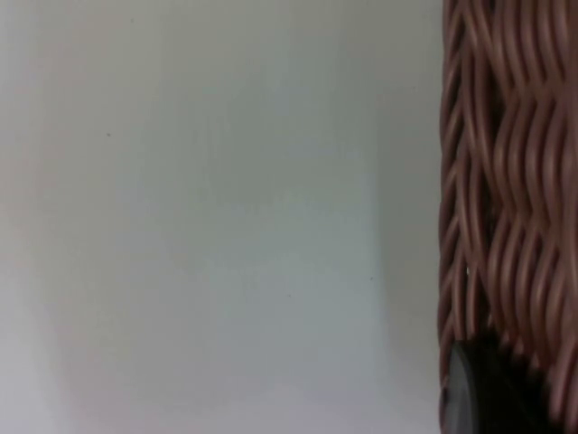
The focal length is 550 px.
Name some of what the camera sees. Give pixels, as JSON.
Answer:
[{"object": "wicker wall", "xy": [507, 181]}]

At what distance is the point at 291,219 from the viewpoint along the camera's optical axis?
0.795ft

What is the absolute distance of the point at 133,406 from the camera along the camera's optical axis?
22.5 cm

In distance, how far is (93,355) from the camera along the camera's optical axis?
8.49 inches

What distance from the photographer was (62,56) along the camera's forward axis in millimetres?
199

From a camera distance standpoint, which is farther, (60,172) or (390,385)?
(390,385)

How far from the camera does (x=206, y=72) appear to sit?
0.22 m

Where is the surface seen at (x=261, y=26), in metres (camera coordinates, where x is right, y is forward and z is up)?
(-0.013, 0.227, 0.082)

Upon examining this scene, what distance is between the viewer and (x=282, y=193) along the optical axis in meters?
0.24

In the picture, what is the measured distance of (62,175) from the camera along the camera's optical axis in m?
0.20

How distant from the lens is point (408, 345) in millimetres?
278

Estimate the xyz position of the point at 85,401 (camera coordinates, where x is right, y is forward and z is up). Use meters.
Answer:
(-0.080, 0.217, -0.068)

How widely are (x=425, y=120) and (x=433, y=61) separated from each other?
0.091 ft

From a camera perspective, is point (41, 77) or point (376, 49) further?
point (376, 49)

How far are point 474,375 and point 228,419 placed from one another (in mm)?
148

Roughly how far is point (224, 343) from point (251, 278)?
30 mm

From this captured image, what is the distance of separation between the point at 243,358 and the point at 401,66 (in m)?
0.15
